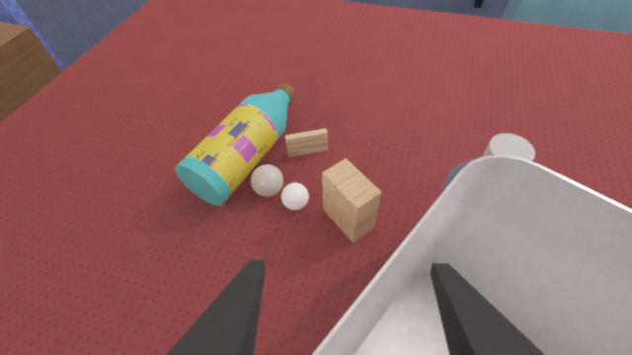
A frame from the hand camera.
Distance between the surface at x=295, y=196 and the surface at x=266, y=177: 0.04 m
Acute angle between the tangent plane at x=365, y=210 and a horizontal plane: 90 degrees
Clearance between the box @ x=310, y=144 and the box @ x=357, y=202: 0.08 m
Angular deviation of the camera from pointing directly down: 37 degrees
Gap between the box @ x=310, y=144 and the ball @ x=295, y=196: 0.06 m
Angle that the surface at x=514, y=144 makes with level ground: 0 degrees
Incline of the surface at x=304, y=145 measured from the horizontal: 90 degrees
